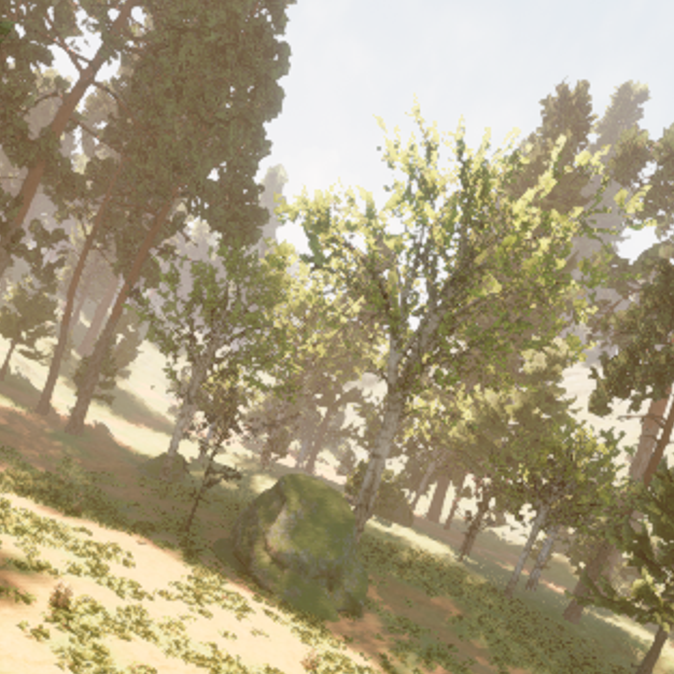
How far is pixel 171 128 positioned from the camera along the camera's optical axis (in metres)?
42.0

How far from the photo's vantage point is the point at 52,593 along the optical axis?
1670cm

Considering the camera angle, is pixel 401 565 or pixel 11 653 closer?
pixel 11 653

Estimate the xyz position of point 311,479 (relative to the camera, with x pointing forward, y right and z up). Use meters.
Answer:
(34.14, -1.36, -7.34)

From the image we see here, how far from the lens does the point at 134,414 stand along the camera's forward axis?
64976 mm

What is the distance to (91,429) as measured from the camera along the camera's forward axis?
44.4 metres

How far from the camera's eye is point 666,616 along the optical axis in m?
27.8

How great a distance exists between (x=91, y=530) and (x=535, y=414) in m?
31.8

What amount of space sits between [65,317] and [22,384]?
848cm

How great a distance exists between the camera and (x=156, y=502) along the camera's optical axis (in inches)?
1364

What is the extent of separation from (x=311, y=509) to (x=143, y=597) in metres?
13.1

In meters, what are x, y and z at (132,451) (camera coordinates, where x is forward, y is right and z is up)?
(43.80, -13.58, -7.68)

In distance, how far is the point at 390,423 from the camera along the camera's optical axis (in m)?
36.3

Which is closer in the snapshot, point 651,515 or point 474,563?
point 651,515

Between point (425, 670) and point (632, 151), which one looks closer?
point (425, 670)

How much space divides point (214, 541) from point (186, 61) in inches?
1094

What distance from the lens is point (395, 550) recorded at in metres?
37.0

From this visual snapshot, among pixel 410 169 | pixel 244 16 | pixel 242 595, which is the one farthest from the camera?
pixel 244 16

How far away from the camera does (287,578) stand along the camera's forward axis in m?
28.8

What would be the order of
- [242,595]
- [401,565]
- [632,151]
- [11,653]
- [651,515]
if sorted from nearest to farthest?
[11,653] < [242,595] < [651,515] < [401,565] < [632,151]

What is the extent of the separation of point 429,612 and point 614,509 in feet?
38.8

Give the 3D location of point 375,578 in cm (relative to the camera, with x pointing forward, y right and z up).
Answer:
(3340, 192, -1222)

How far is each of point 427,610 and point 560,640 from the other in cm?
742
